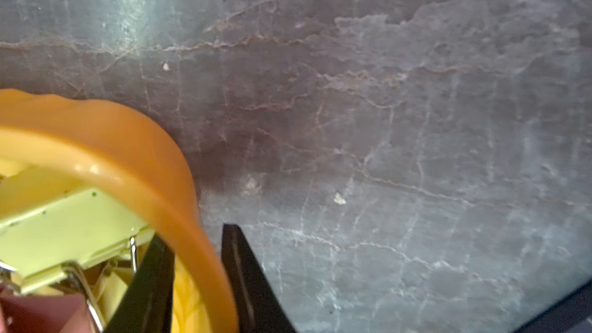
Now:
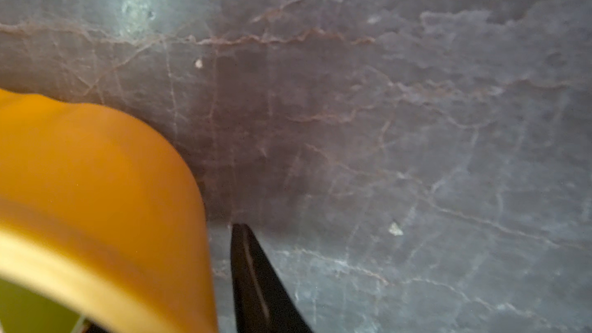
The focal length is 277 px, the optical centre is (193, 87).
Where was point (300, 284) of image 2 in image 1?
[265, 255]
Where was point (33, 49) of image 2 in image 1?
[31, 61]
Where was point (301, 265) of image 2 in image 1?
[264, 237]
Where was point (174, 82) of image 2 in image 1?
[146, 83]
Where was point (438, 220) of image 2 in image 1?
[373, 188]
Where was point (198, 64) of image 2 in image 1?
[165, 67]
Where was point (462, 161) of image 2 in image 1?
[384, 136]
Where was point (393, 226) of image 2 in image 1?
[337, 196]
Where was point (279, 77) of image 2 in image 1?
[230, 74]
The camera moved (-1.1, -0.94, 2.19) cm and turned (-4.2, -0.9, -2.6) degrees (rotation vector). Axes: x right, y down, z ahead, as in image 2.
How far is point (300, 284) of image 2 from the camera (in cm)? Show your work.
Match in image 1: (265, 255)
Lens distortion: small, but non-square pixels can throw off triangulation
Estimated depth ≈ 11.3 cm
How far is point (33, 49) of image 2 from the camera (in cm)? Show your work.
Match in image 1: (31, 61)
Lens distortion: small
With the camera's turn undone = (31, 61) rotated by (4.2, 0.9, 2.6) degrees = (37, 33)
Parallax in y = 33 - 49 = -16 px
Pixels from centre = 33 - 87 = -54 px
Depth = (focal length × move down - pixels from centre × move ahead) / parallax = (277 × (-0.94) - (-54) × 2.19) / (-16) = (-260.38 - (-118.26)) / (-16) = -142.12 / (-16) = 8.9 cm
